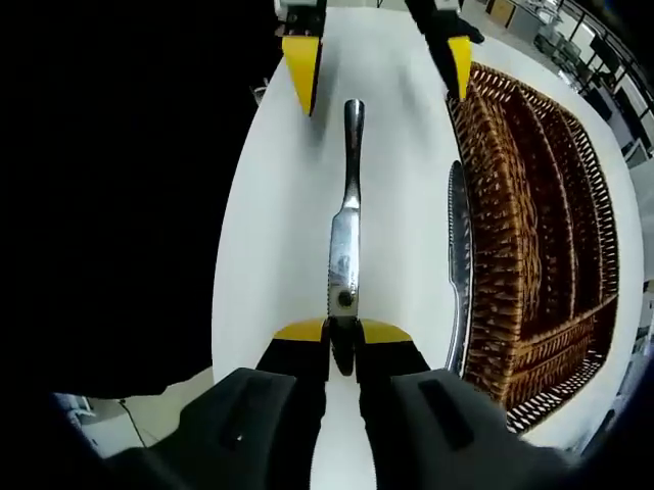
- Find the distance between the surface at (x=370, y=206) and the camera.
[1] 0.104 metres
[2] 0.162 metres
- 2
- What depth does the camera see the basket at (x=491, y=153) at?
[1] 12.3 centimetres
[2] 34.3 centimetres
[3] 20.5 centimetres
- 1
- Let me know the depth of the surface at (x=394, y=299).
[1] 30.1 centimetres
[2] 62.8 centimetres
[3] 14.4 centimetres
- 3
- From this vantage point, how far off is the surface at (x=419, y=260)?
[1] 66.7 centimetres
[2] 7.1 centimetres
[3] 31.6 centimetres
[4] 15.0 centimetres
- 4
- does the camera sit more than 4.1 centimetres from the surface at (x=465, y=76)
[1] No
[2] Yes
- 2
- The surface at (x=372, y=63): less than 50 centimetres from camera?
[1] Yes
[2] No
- 1
